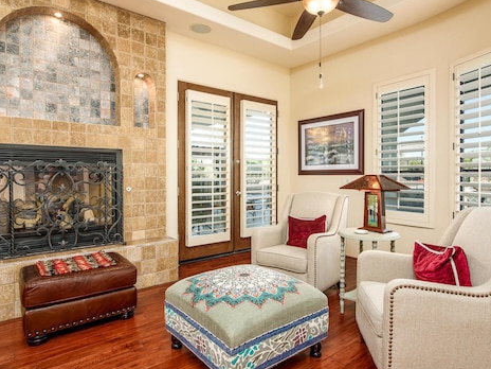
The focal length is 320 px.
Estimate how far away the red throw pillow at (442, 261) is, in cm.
187.0
